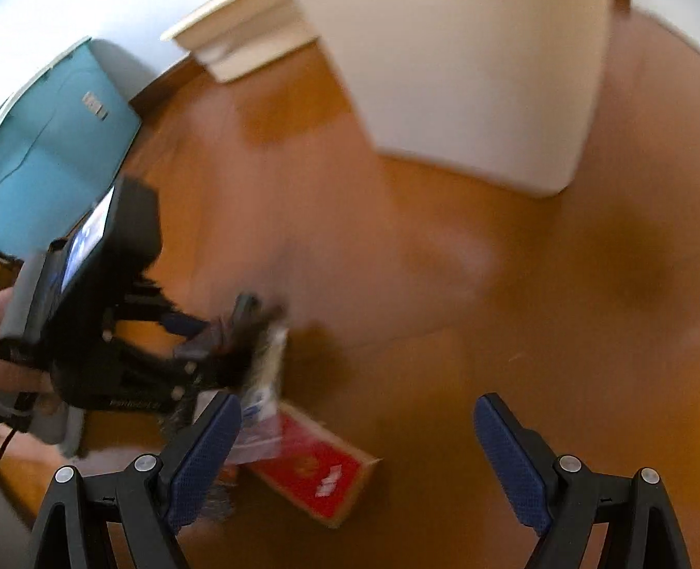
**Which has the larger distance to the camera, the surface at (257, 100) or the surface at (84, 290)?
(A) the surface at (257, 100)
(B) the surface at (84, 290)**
(A) the surface at (257, 100)

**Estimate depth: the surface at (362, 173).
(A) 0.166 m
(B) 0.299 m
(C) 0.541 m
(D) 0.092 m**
(B) 0.299 m

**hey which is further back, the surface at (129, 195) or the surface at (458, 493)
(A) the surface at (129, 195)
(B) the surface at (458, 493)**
(B) the surface at (458, 493)

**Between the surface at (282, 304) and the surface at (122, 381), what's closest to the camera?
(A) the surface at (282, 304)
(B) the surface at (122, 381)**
(B) the surface at (122, 381)

